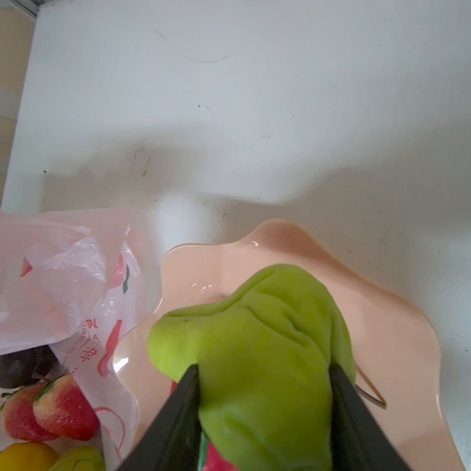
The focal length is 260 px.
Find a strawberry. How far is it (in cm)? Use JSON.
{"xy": [64, 413], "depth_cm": 28.0}
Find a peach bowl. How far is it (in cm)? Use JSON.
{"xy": [417, 416], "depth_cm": 15.8}
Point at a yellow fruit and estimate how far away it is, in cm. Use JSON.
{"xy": [24, 457], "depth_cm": 28.4}
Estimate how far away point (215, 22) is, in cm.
30.9
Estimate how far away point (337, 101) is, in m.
0.24
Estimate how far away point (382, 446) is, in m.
0.06
